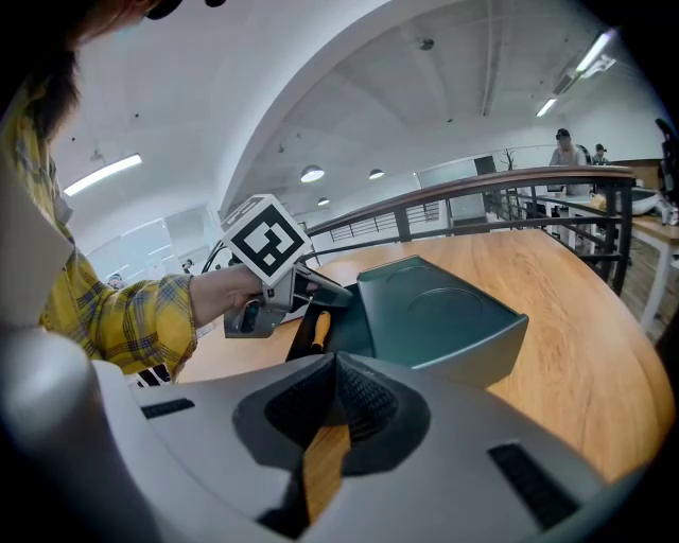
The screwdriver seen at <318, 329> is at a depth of 28.8 centimeters.
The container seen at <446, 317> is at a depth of 14.2 centimeters.
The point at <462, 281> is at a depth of 18.3 centimeters.
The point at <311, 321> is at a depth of 29.3 centimeters.
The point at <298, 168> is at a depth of 396.0 centimeters.
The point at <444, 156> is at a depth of 383.5 centimeters.
